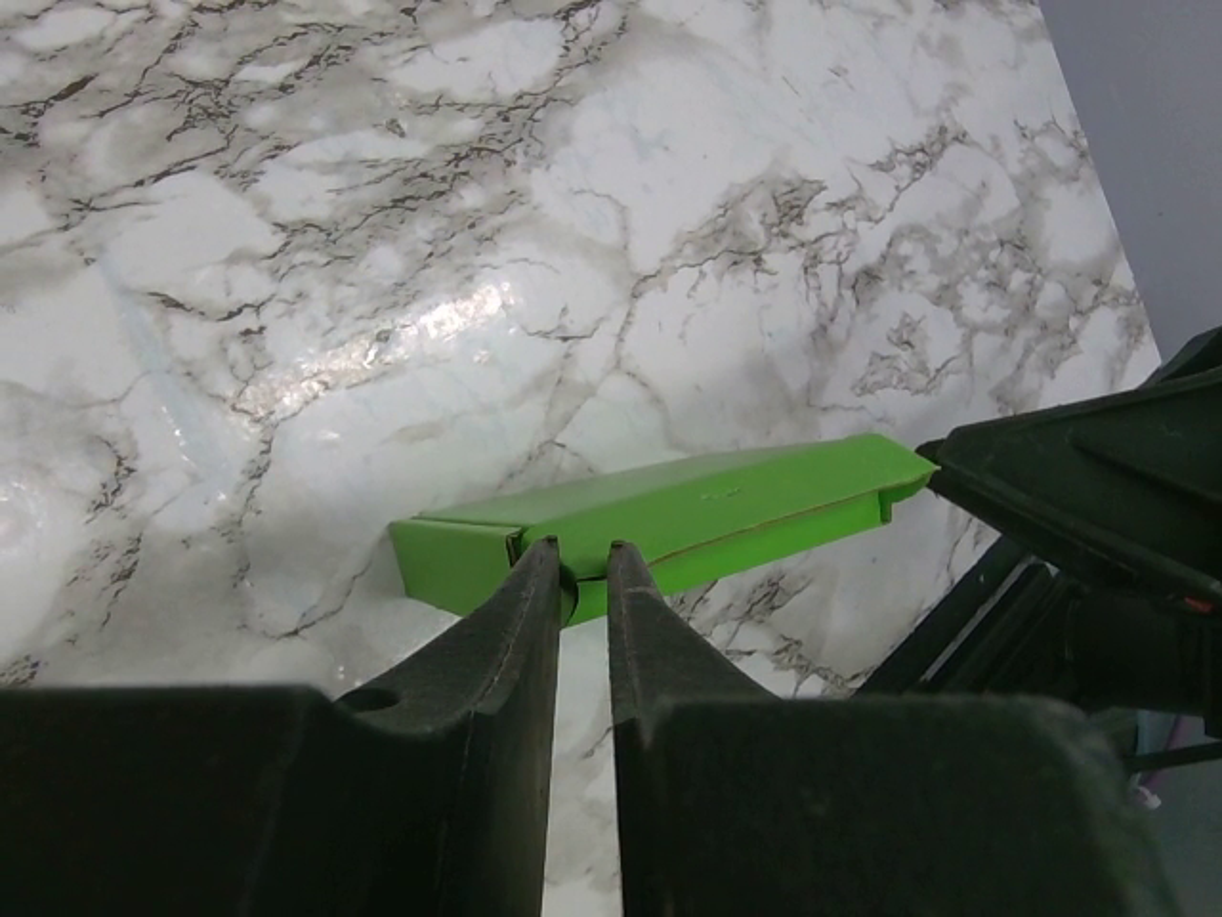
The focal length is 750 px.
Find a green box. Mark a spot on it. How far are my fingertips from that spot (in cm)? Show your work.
Where the fingertips would meet: pixel (583, 562), depth ≈ 14.9 cm
Green box: pixel (707, 516), depth ≈ 18.3 cm
Forward = object depth − fingertip depth = 18.3 − 14.9 = 3.4 cm
Right of the fingertips ≈ 2.9 cm
Down from the fingertips ≈ -0.7 cm
Distance = √(forward² + right² + down²) = √(3.4² + 2.9² + (-0.7)²) = 4.5 cm
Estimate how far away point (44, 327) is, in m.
0.185
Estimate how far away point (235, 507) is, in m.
0.203
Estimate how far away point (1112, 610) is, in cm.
38.8
